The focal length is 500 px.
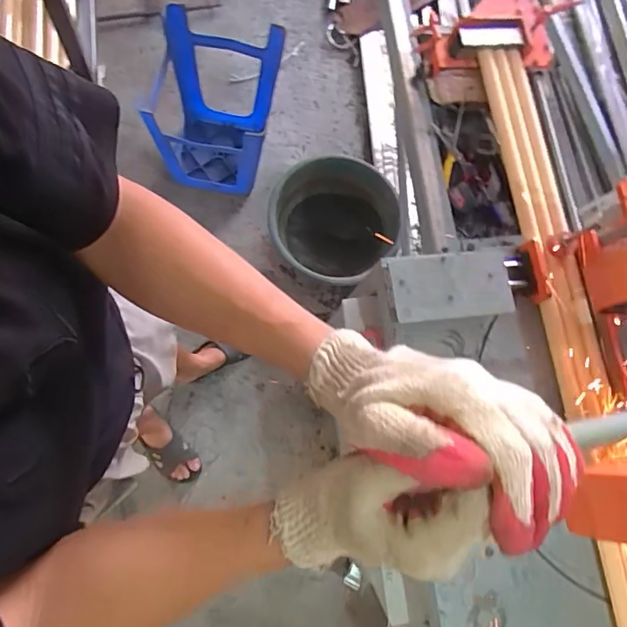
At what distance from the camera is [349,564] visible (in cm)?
139.2

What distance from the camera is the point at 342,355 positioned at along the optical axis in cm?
33.5

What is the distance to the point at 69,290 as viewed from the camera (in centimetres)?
34.7

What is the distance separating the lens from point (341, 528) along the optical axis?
0.30 m

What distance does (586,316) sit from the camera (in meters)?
0.89

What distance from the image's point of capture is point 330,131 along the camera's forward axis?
5.668 feet

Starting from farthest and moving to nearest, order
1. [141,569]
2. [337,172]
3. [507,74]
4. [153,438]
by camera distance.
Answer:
1. [337,172]
2. [153,438]
3. [507,74]
4. [141,569]

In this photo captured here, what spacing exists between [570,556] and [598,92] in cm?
179.2

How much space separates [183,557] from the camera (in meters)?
0.36

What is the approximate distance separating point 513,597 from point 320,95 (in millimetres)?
1592

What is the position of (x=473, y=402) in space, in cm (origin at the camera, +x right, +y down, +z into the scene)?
(8.3, 4.6, 26.9)

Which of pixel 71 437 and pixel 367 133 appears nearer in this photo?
pixel 71 437

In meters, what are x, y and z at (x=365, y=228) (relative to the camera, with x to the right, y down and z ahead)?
(0.178, -0.296, 1.712)

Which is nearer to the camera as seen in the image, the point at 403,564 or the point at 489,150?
the point at 403,564

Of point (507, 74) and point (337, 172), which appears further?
point (337, 172)

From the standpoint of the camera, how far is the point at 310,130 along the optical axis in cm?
172.6

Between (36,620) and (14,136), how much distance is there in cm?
31.7

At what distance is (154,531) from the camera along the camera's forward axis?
367 millimetres

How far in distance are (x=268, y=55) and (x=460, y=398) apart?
1.36 metres

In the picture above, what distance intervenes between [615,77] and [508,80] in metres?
1.22

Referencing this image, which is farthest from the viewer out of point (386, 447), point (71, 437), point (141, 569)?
point (71, 437)

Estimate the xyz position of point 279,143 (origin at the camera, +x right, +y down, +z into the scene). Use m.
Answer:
(-0.116, -0.578, 1.665)

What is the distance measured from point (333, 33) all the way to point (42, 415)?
187.6 cm
